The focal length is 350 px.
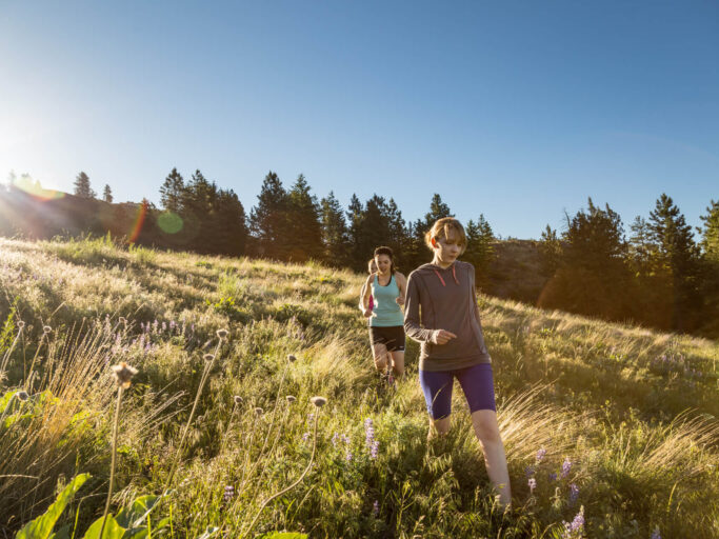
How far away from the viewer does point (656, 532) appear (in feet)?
7.86

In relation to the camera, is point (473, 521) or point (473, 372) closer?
point (473, 521)

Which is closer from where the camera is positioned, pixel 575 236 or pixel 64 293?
pixel 64 293

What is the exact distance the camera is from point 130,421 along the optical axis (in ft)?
9.66

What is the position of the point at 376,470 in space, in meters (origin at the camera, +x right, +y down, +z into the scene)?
(0.13, 1.60, 2.81)

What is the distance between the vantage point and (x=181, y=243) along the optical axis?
43.1 meters

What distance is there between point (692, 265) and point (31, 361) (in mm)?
50296

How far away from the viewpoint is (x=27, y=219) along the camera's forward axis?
38.8 m

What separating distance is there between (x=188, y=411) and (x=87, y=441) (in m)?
1.20

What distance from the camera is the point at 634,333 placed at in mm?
13131

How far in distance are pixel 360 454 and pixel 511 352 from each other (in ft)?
19.1

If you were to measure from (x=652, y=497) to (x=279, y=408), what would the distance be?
11.1ft

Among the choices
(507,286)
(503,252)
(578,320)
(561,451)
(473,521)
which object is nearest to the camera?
(473,521)

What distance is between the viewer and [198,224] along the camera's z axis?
4440 cm

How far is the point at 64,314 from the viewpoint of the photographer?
502cm

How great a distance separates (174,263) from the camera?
12.8 metres

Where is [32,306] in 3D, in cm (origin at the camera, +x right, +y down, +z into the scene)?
(-471, 54, 485)

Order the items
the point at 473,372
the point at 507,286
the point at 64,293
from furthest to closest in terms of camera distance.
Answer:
the point at 507,286 > the point at 64,293 > the point at 473,372

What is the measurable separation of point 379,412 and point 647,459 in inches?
106

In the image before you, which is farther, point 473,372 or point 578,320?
point 578,320

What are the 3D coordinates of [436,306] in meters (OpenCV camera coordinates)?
(0.70, 0.34, 3.28)

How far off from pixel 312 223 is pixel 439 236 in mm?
42707

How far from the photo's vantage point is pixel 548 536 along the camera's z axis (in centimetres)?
256
